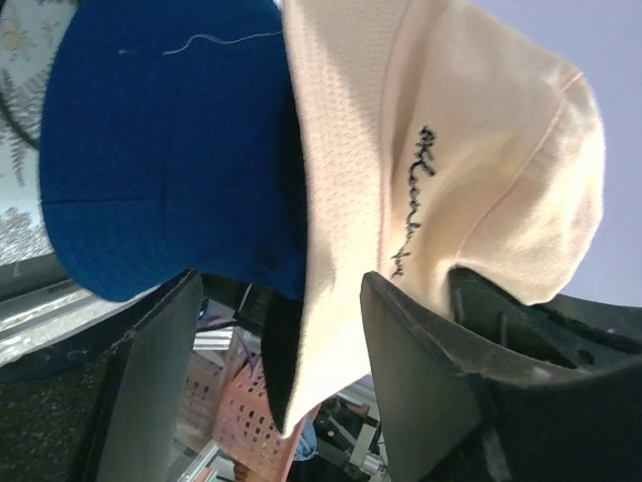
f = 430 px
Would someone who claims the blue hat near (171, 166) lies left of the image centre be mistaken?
No.
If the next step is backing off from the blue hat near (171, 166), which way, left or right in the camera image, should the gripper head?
Right.
